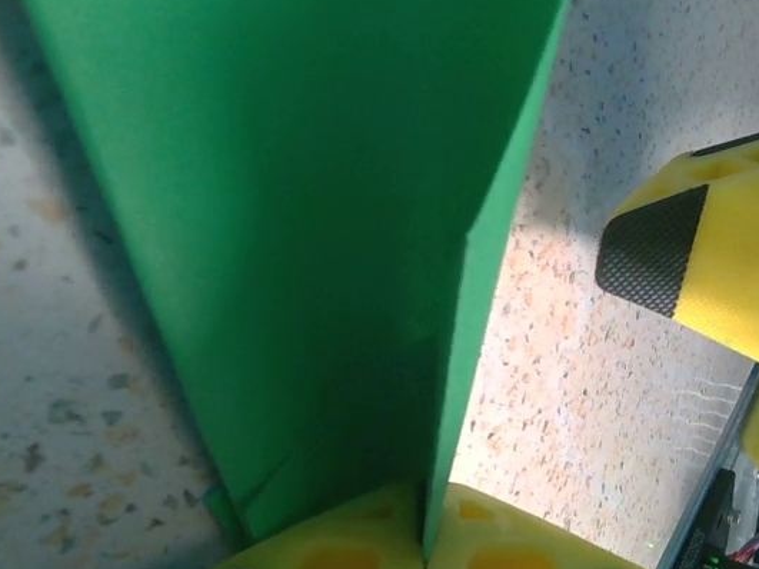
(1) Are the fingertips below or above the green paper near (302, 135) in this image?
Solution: below
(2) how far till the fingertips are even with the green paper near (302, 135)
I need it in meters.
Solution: around 0.006 meters
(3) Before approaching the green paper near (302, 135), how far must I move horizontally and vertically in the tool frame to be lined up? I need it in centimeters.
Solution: 1.6 centimeters left, 6.0 centimeters up
